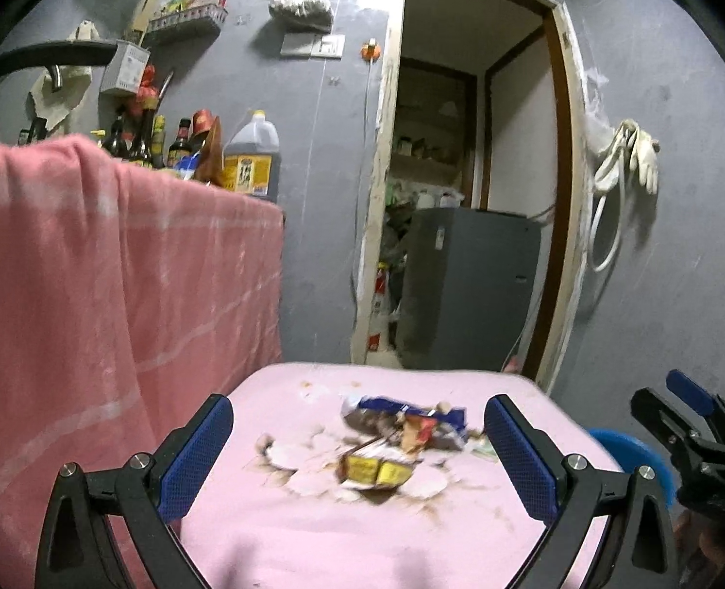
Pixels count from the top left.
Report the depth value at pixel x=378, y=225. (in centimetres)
Estimated at 76.0 cm.
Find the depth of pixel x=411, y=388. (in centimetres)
The depth is 40.1 cm.
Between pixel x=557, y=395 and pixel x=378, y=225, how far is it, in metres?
My estimate is 0.941 m.
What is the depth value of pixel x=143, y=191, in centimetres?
14.1 cm from the camera.
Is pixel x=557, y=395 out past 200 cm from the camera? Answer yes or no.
No.
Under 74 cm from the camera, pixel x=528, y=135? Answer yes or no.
No.
